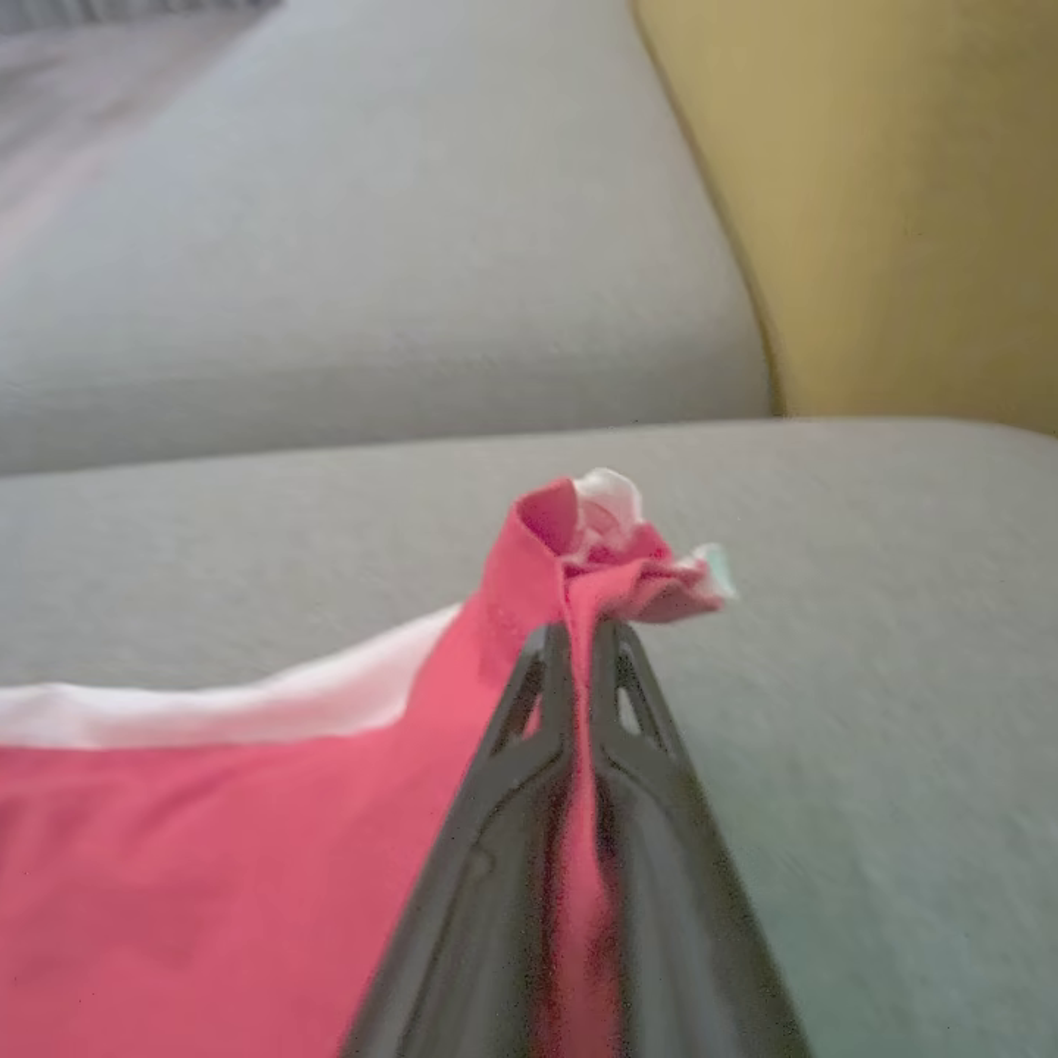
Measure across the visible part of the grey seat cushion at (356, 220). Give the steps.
Physical size ≈ 50.3 cm
Opposite edges: (31, 246), (705, 194)
Size in pixels = √((705 - 31)² + (246 - 194)²) = 676 px
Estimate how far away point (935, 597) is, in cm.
25.1
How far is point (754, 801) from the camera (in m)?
0.20
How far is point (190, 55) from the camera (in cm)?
224.6
